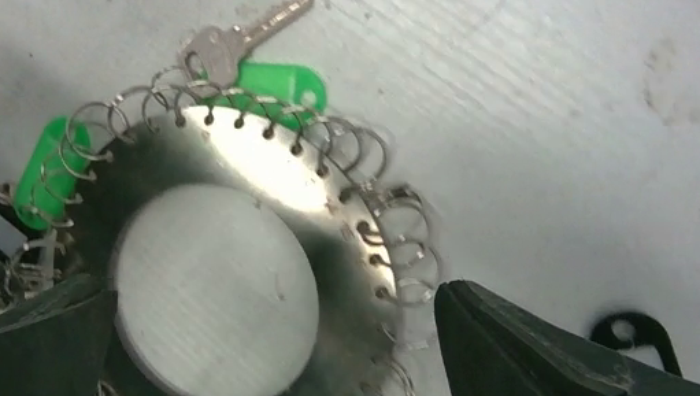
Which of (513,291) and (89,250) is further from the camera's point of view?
(89,250)

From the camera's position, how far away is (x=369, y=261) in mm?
206

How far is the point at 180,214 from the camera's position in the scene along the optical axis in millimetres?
220

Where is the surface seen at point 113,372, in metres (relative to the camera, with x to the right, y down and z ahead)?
(-0.096, 0.071, 0.231)

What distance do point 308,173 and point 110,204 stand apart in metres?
0.082

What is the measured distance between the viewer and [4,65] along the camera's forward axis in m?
0.232

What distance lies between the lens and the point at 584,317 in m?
0.193

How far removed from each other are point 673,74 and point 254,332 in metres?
0.158

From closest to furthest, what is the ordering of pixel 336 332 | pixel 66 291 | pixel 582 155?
1. pixel 66 291
2. pixel 582 155
3. pixel 336 332

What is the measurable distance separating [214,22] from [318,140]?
0.188 feet

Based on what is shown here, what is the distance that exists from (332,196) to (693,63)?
0.373ft

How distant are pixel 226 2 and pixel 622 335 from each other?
0.557 ft

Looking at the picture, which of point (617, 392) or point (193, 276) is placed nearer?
point (617, 392)

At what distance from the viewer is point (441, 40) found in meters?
0.195

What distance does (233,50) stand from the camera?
0.690 ft

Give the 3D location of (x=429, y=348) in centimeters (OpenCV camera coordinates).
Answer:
(2.6, 5.1, 20.5)

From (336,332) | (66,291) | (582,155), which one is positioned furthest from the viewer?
(336,332)

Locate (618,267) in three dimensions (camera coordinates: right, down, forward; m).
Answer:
(0.081, 0.021, 0.190)

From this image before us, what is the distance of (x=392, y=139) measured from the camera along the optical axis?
20.1 centimetres

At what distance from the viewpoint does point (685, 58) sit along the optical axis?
0.596 feet

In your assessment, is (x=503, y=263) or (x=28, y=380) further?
(x=503, y=263)

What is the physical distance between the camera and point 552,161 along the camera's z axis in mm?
192

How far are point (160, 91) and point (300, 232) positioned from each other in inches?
2.95
